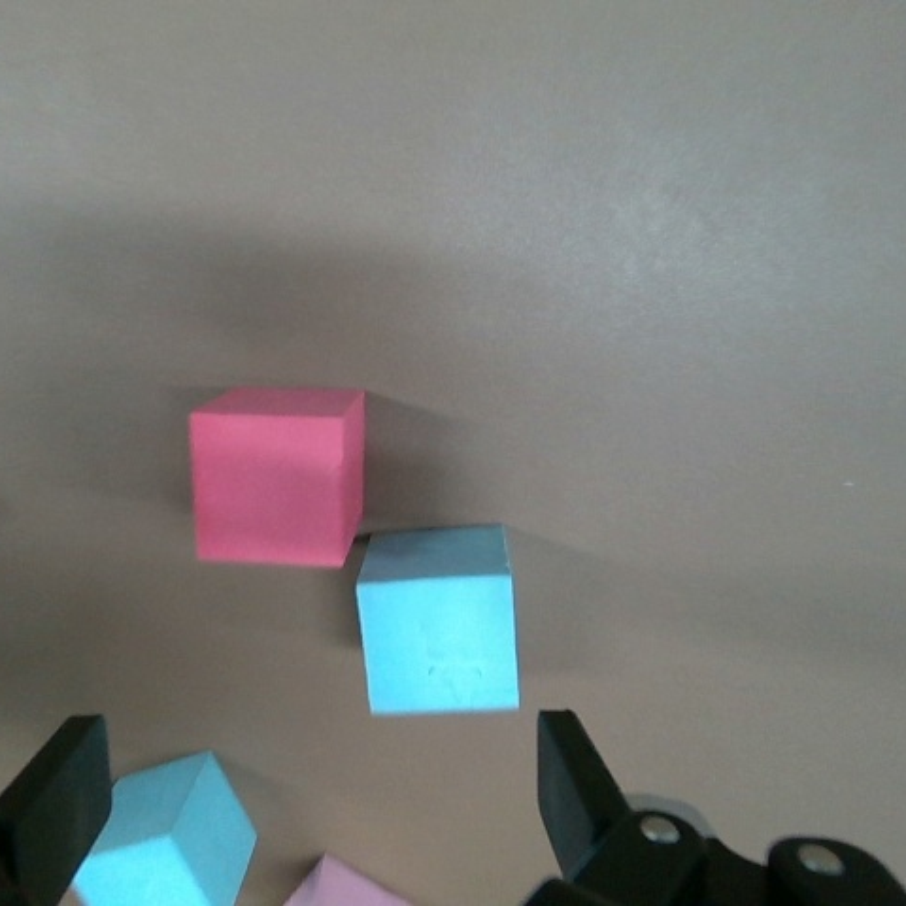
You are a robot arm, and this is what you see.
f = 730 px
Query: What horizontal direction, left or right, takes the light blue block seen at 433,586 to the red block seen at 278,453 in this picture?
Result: left
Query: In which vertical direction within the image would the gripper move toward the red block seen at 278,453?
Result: up
